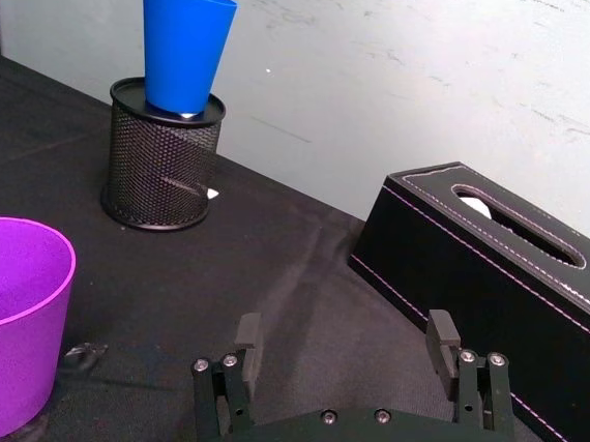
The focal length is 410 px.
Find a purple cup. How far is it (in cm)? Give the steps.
Pixel: (29, 258)
Endpoints: (30, 220), (30, 420)
Size in the image = 420 − 220 = 200 px
Actual size ≈ 9.2 cm
Depth = focal length × actual size ÷ size in the image = 410 × 9.2 ÷ 200 = 18.9 cm
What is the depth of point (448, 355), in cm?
14.1
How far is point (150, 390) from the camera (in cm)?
21.8
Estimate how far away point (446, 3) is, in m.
0.568
